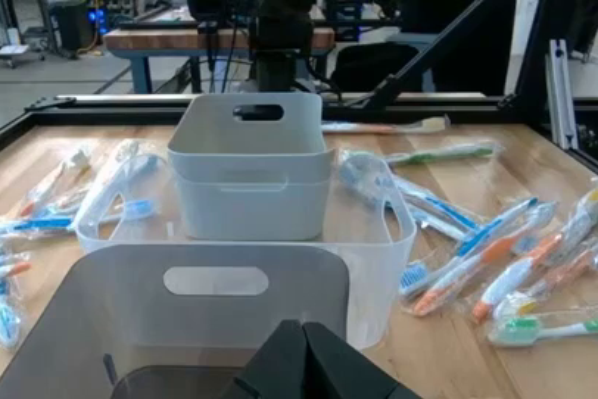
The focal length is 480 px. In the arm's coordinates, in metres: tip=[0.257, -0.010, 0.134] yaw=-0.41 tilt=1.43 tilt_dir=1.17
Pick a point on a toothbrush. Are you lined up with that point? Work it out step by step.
Toothbrush: pixel (516, 332)
Spot straight below the gripper: below the picture
Gap right in the picture ≈ 0.157 m
Gap up in the picture ≈ 0.172 m
Picture right, in the arm's axes = (cos(yaw), sin(yaw)) = (cos(-0.41), sin(-0.41)) = (0.917, -0.399)
Picture up, in the arm's axes = (-sin(yaw), cos(yaw)) = (0.399, 0.917)
Move = gap right * picture right + gap up * picture up = 0.157 * (0.917, -0.399) + 0.172 * (0.399, 0.917) = (0.213, 0.095) m
Goal = tip + move = (0.257, -0.010) + (0.213, 0.095) = (0.470, 0.085) m
Length of the move = sqrt(0.213^2 + 0.095^2) = 0.233 m
Lined up (within 0.02 m)? 0.233 >= 0.02, so no
